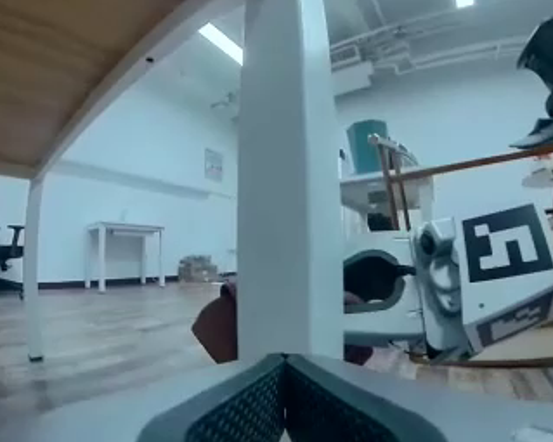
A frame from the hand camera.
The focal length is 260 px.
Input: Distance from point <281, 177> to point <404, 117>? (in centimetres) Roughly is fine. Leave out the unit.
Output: 391
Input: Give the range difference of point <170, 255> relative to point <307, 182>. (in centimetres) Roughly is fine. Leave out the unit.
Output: 347
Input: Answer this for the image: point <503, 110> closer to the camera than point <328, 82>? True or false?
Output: false
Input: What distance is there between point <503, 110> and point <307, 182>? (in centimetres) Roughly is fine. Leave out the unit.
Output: 403
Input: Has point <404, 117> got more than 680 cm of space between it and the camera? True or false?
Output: false
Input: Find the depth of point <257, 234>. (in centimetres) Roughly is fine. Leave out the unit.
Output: 15
